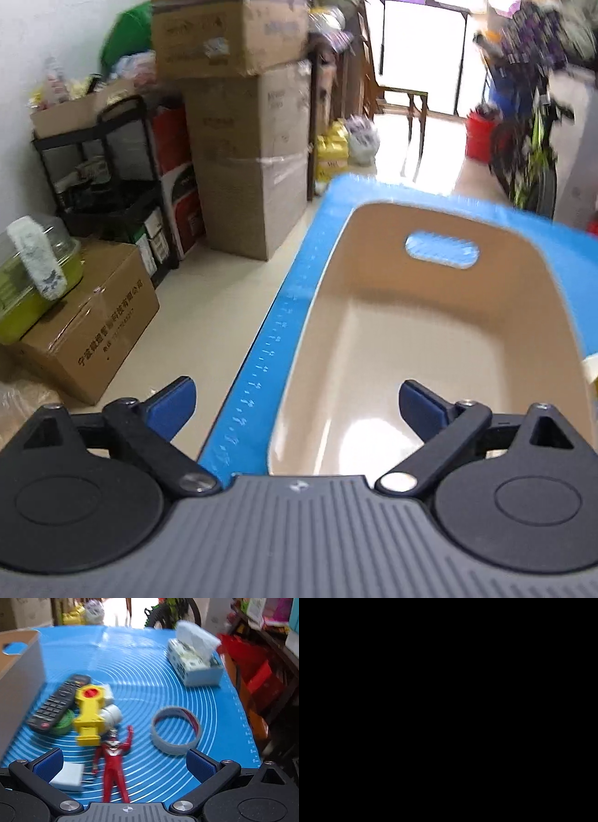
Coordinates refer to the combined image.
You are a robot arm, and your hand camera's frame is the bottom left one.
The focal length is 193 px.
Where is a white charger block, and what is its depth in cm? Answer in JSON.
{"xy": [68, 776], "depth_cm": 22.9}
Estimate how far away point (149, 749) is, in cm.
28.6
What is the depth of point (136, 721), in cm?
32.5
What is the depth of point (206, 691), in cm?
38.3
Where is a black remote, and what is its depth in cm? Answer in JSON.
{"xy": [60, 704], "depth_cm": 31.5}
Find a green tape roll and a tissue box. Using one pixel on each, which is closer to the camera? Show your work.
Green tape roll: pixel (63, 727), depth ~ 29.3 cm
Tissue box: pixel (194, 664), depth ~ 36.6 cm
Depths: 29.3 < 36.6
Closer: green tape roll
